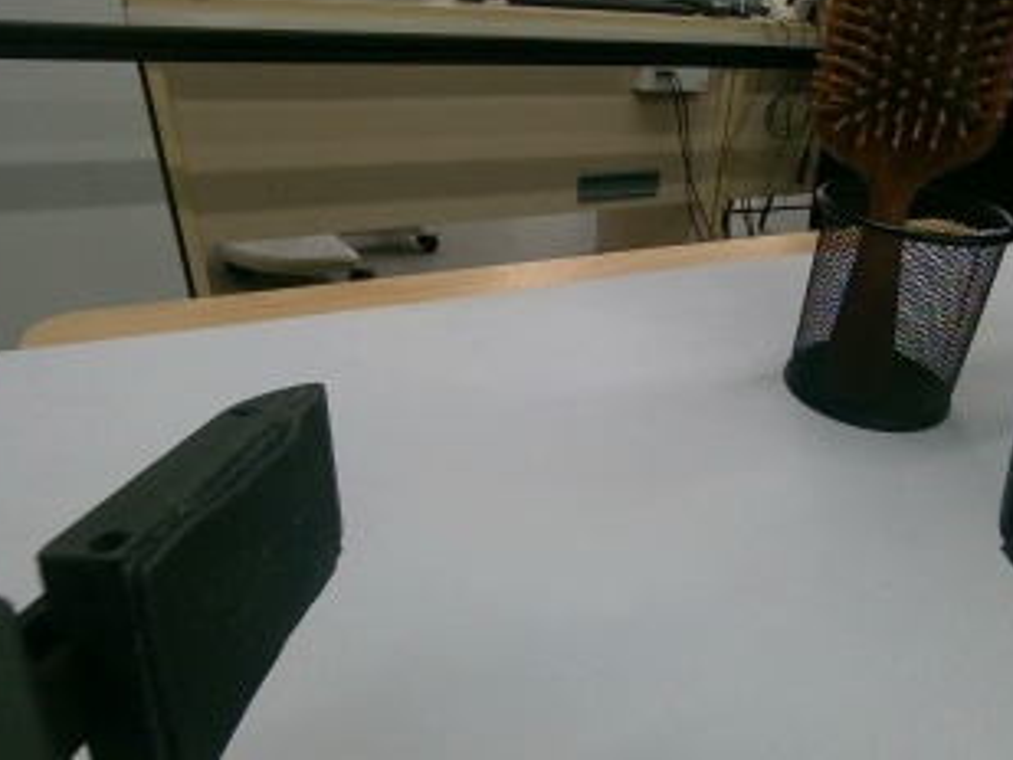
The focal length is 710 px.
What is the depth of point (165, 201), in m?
1.23
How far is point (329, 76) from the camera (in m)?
1.27
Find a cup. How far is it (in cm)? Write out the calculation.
Pixel: (899, 280)
Edges: (806, 291), (977, 322)
Span in the image = √((977 − 806)² + (322 − 291)²) = 174 px
Actual span ≈ 7.5 cm
Distance from the camera = focal length × actual span / span in the image = 710 × 7.5 / 174 = 30.6 cm
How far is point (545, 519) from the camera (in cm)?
26.7
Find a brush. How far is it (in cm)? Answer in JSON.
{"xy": [919, 31], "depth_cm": 30.3}
